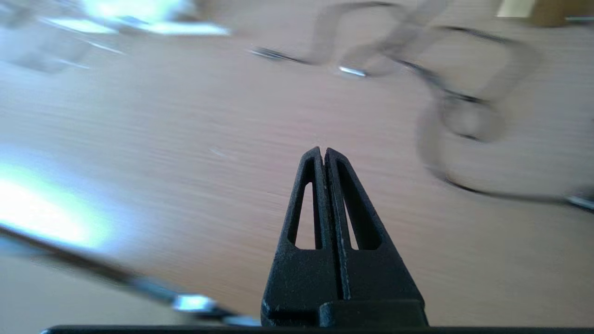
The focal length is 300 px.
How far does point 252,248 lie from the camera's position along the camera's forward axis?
366mm

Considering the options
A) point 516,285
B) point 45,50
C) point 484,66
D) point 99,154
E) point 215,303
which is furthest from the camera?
point 45,50

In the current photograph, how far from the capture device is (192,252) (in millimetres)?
385

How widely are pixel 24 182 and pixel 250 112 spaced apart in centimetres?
43.5

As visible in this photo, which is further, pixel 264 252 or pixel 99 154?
pixel 99 154

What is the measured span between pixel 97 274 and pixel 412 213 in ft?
1.373

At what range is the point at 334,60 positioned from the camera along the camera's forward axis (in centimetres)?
46.1

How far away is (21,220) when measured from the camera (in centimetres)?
49.3

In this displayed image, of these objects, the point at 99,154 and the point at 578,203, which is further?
the point at 99,154

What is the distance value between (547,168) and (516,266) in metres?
0.114

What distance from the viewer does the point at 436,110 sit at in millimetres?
383

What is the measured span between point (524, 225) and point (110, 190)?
1.796ft

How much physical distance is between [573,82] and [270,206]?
0.391 meters

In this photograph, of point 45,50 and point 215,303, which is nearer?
point 215,303

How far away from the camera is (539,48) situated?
38.3 centimetres

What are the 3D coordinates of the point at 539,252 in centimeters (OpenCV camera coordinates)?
(23.4, 8.3, 29.1)

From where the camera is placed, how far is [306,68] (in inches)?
18.45

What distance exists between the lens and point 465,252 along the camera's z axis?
30.7 centimetres

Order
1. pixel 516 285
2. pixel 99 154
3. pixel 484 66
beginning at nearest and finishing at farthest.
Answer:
1. pixel 516 285
2. pixel 484 66
3. pixel 99 154

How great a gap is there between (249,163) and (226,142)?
56 mm

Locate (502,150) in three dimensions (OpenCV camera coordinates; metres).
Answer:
(0.232, -0.020, 0.342)

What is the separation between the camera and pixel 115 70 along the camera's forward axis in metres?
0.604

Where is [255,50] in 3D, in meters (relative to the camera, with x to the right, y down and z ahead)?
(-0.073, -0.200, 0.515)
